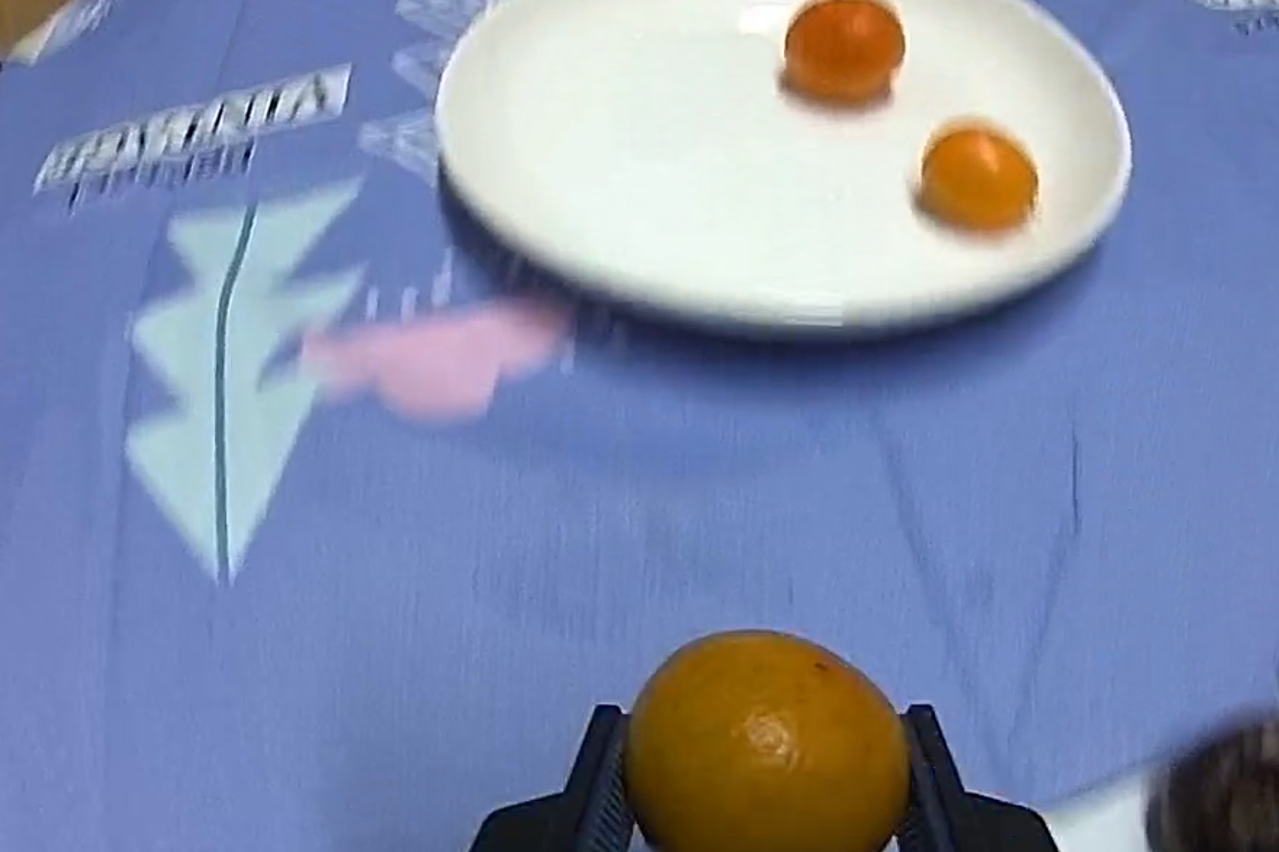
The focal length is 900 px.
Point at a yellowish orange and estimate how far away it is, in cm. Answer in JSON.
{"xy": [767, 772], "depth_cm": 9.5}
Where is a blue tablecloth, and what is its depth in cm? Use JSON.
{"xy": [513, 605], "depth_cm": 22.8}
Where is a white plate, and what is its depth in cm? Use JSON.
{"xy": [629, 170], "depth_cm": 30.2}
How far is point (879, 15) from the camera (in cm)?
29.9
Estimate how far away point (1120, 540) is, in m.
0.247
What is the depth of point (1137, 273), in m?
0.299
